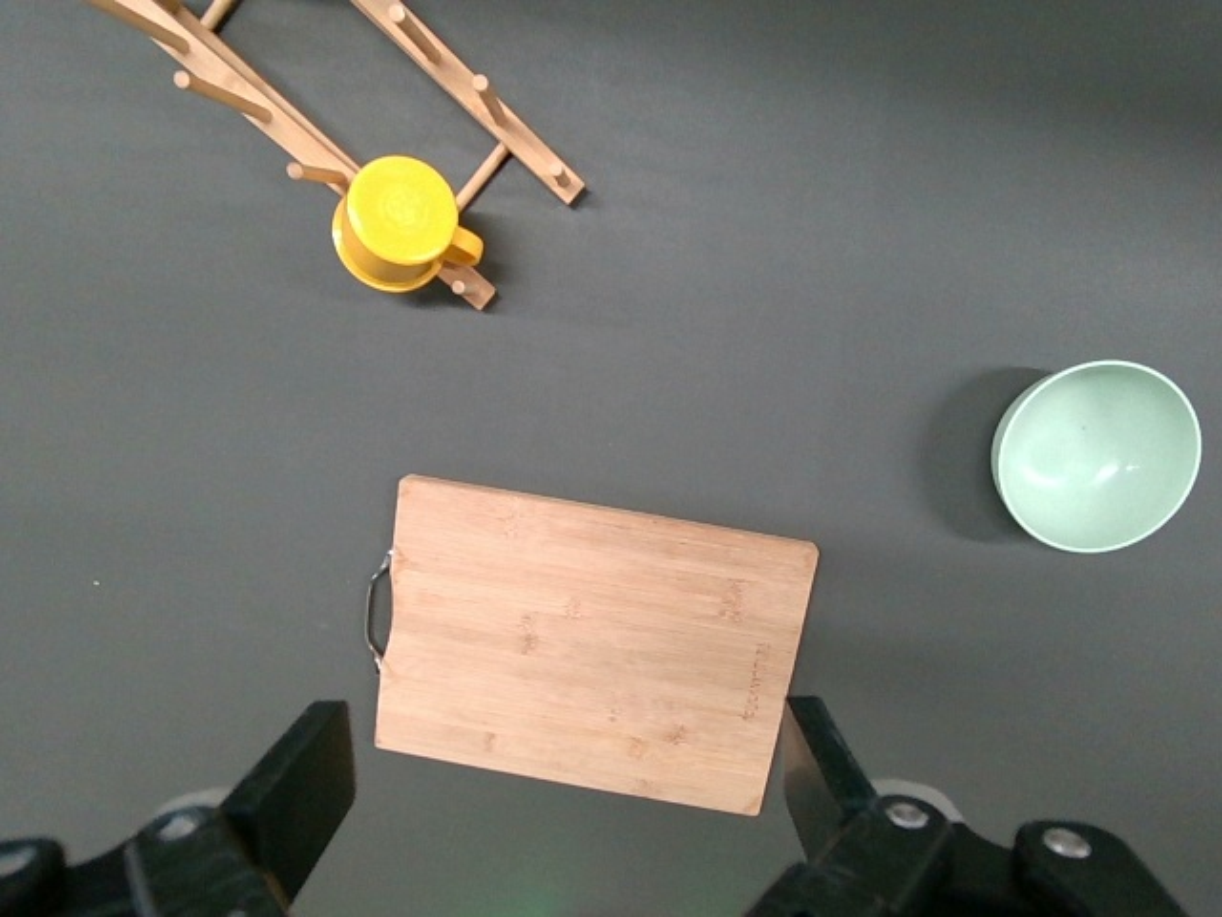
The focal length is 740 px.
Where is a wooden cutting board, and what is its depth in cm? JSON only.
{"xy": [579, 644], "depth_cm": 59.9}
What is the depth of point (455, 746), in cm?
62.4
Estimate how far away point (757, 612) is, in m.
0.583
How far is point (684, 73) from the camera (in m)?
0.526
